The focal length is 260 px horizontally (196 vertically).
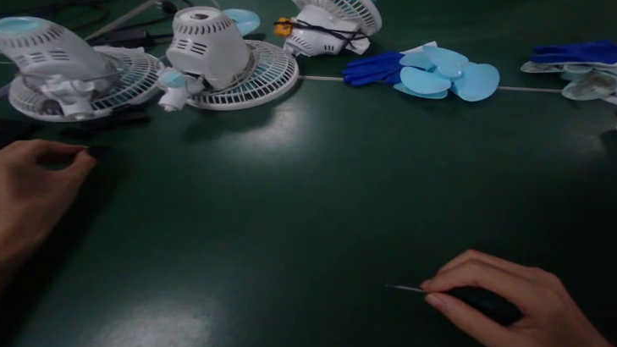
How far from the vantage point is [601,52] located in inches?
13.43

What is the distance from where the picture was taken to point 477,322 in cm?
20.5

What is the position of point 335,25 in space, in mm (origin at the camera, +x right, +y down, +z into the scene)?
(44, -356, 420)

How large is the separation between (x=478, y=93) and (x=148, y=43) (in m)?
0.699

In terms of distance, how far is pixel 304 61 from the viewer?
0.497 m

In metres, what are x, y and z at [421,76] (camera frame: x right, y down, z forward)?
(0.188, -0.216, 0.390)

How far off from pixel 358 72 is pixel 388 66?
5.9cm

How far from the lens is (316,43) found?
17.80 inches

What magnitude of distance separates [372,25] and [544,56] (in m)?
0.340

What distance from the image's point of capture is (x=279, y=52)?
460 millimetres

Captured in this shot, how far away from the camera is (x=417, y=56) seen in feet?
1.412

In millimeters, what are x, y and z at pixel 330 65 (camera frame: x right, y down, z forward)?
(39, -280, 474)

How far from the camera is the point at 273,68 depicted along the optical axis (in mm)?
433

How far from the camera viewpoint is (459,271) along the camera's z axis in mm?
216

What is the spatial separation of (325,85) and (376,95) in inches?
3.78

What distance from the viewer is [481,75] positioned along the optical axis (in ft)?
1.236
